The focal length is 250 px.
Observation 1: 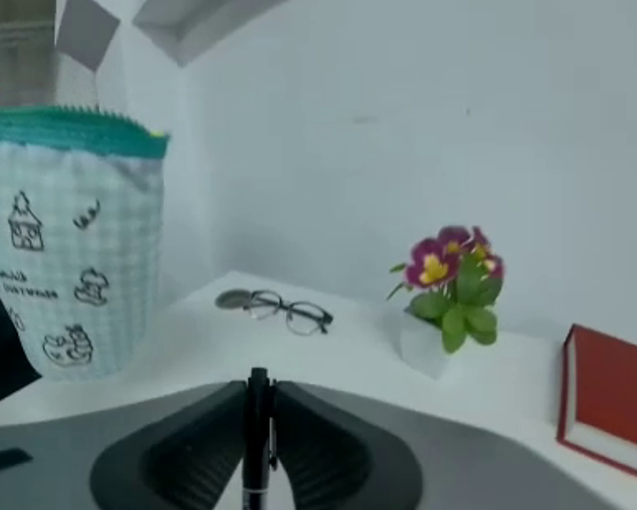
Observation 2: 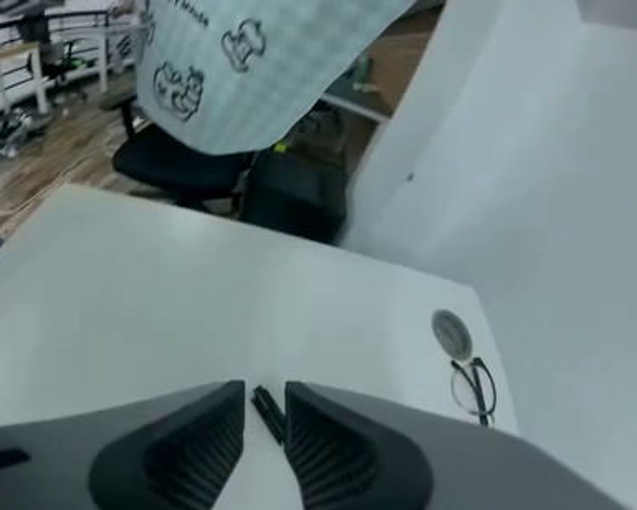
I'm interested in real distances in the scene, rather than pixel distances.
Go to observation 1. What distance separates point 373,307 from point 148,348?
~0.331 metres

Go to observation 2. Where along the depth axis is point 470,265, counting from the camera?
~0.607 metres

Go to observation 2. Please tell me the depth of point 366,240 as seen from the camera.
~0.819 metres

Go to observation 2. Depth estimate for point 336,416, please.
~0.075 metres

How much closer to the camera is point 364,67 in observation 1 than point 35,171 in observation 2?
0.510 metres

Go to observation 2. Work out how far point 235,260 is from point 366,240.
~0.630 metres

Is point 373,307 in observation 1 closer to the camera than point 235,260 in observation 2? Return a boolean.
False

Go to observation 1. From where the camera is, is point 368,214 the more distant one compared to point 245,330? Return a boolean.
True

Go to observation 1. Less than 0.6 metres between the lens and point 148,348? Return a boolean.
True

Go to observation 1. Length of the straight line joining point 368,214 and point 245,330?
~0.316 metres

